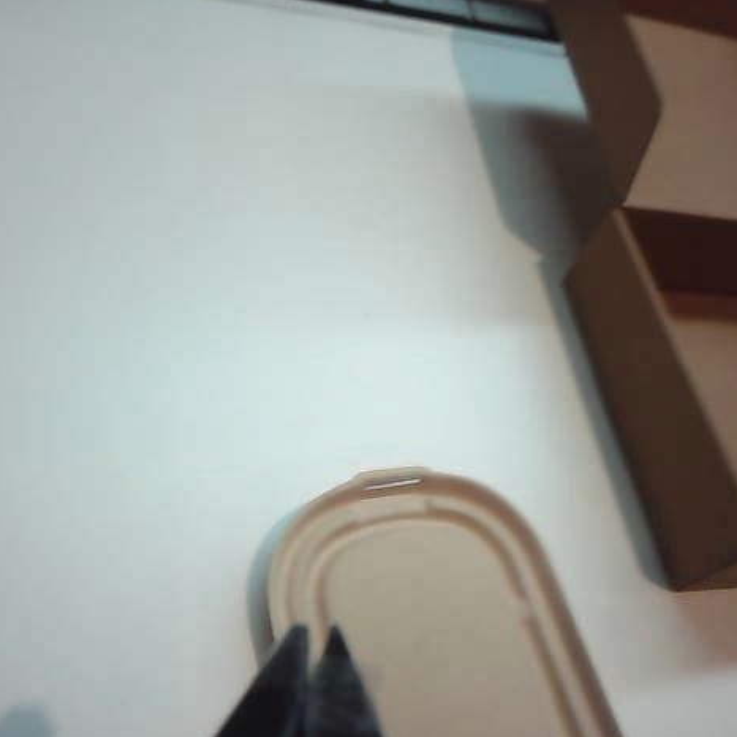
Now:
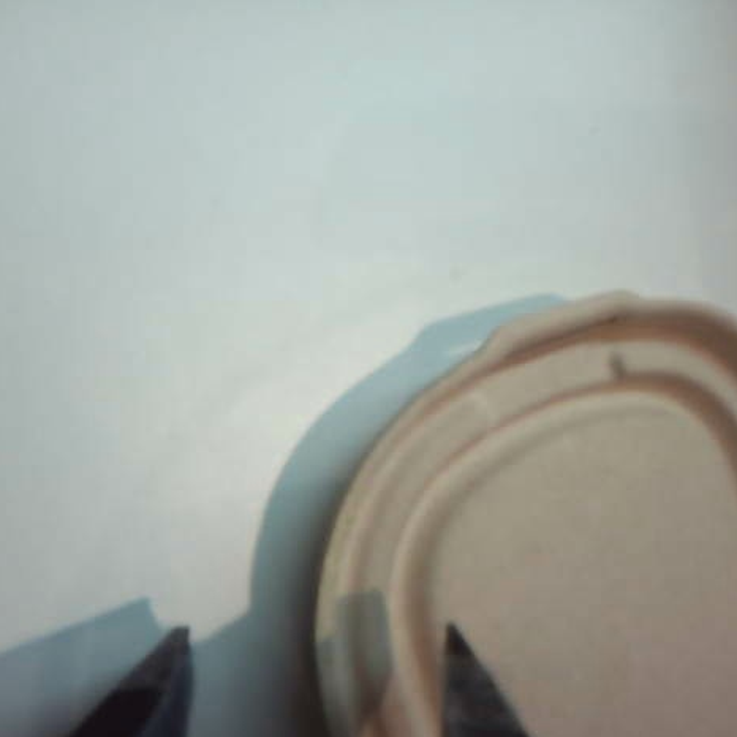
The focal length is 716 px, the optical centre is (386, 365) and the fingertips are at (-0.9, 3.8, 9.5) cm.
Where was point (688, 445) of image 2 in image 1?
[473, 549]
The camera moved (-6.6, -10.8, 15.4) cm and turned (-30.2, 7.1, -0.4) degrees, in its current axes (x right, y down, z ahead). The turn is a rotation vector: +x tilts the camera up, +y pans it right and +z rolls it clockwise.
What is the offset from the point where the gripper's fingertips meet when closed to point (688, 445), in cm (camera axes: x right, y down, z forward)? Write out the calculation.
Match in image 1: (473, 549)
Lens distortion: small
Without the rotation = (473, 549) rotated by (30.2, -7.1, 0.4) degrees = (382, 162)
Disparity in x = 382 - 688 = -306 px
Pixels from centre = 382 - 386 = -4 px
Depth = (focal length * move right - pixels from centre * move ahead) / disparity = (716 * (-6.6) - (-4) * 15.4) / (-306) = (-4725.6 - (-61.6)) / (-306) = -4664 / (-306) = 15.2 cm
Right of the camera = (x - centre x) * depth / focal length = (688 - 386) * 15.2 / 716 = 6.4 cm
Down from the camera = (y - centre y) * depth / focal length = (445 - 365) * 15.2 / 716 = 1.7 cm
From the fingertips = (right, down, depth) - fingertips = (6.4, 1.7, 15.2) - (-0.9, 3.8, 9.5) = (7.3, -2.1, 5.7) cm
If I closed now, would that point be between the fingertips? no
